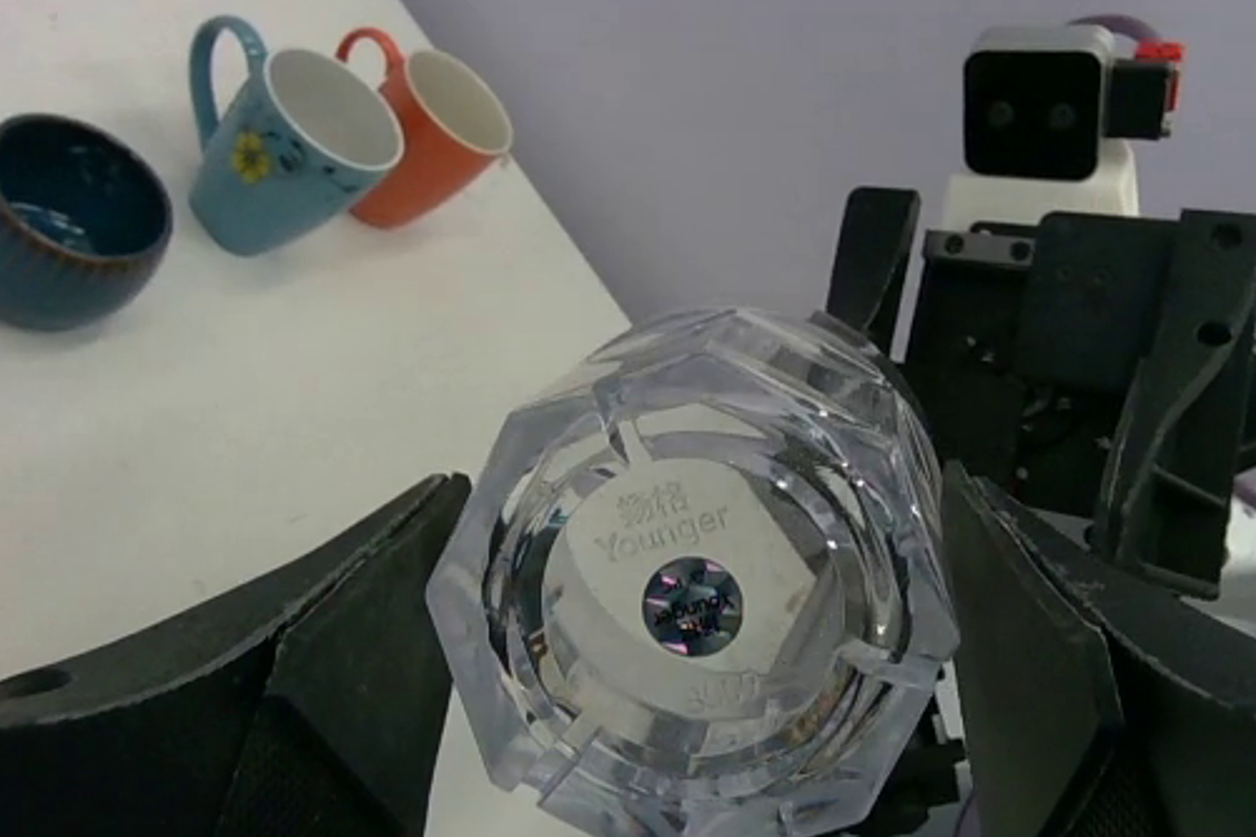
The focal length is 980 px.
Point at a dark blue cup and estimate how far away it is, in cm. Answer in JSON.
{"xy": [51, 209], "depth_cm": 44.8}
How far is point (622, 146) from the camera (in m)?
0.855
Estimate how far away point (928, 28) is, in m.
0.747
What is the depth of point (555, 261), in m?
0.803
